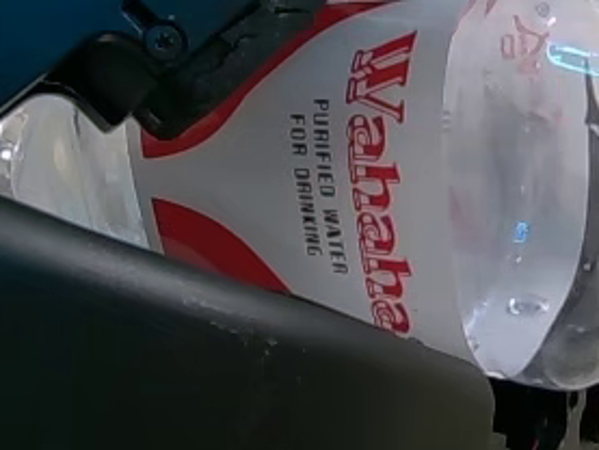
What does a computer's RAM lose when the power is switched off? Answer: The data stored in it
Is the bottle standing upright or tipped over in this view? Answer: It appears tipped on its side in this view, with its label text running down the picture.
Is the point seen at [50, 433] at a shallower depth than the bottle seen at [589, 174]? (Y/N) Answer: Y.
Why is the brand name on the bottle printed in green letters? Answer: The brand name is actually printed in red letters, not green.
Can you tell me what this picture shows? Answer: It shows a close-up of a clear plastic Wahaha purified water bottle with a red and white label, partly covered by dark gripper parts.
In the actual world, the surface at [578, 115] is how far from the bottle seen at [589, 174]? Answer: 7 millimeters.
